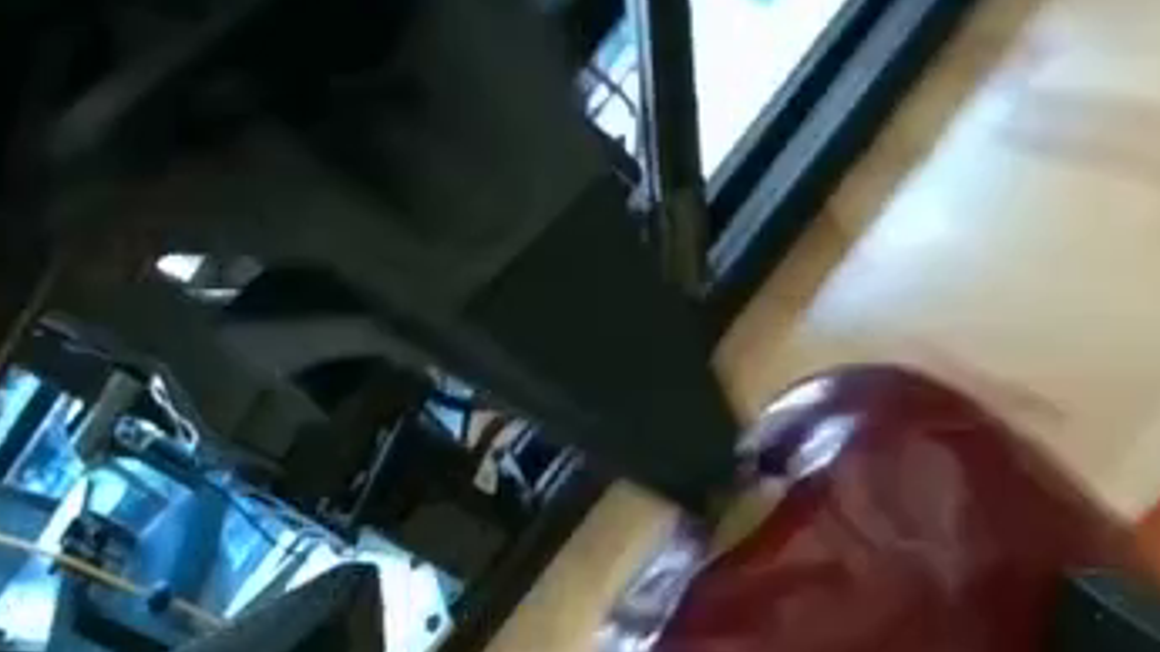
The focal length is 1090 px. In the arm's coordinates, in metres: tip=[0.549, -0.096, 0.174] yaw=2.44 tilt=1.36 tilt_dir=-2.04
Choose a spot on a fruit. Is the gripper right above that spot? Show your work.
Fruit: at (872, 636)
Going straight down, the gripper lands at: (745, 627)
Error right in the image ~ 0.008 m
Error up in the image ~ -0.002 m
Image right, in the arm's axes = (cos(yaw), sin(yaw)) = (cos(2.44), sin(2.44)) = (-0.764, 0.645)
Image up, in the arm's axes = (-sin(yaw), cos(yaw)) = (-0.645, -0.764)
Move = error right * image right + error up * image up = 0.008 * (-0.764, 0.645) + (-0.002) * (-0.645, -0.764) = (-0.005, 0.007) m
New position = tip + move = (0.549, -0.096) + (-0.005, 0.007) = (0.544, -0.089) m
Length of the move = sqrt((-0.005)**2 + 0.007**2) = 0.009 m
Lined up (within 0.02 m)? 0.009 < 0.02, so yes
